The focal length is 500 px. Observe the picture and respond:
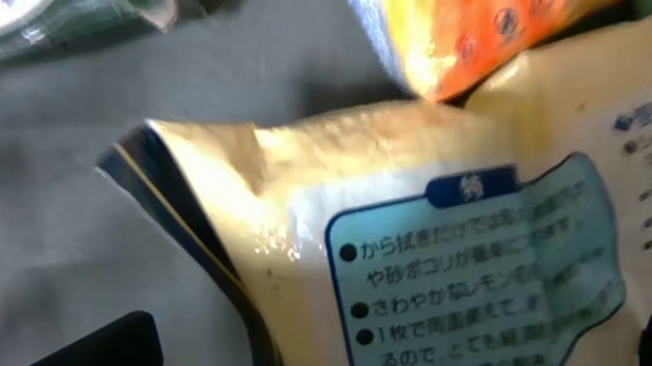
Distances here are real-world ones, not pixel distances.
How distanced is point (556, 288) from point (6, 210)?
12.1 cm

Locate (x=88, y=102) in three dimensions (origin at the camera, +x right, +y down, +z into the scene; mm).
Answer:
(-52, -18, 119)

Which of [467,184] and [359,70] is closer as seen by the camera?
[467,184]

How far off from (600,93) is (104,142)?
105 mm

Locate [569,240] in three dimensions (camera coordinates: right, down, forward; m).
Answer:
(0.041, 0.010, 0.080)

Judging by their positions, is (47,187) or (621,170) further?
(47,187)

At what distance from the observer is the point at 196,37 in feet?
0.375

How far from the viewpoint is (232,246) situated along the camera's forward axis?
0.271 ft

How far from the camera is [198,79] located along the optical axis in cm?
11.7

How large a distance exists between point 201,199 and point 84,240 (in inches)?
2.38

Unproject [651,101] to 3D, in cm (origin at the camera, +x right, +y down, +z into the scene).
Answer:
(5.5, -1.4, 7.8)

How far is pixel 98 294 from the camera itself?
0.433 ft

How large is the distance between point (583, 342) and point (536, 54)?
0.165ft

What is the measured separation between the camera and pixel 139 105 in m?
0.119

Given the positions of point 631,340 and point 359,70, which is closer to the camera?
point 631,340

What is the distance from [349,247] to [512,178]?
29mm

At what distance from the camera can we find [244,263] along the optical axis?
0.083 meters

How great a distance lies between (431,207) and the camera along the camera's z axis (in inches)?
3.07

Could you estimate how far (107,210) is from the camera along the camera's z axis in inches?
4.95

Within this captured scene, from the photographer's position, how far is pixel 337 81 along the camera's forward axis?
116 mm

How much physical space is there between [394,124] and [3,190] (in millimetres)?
95
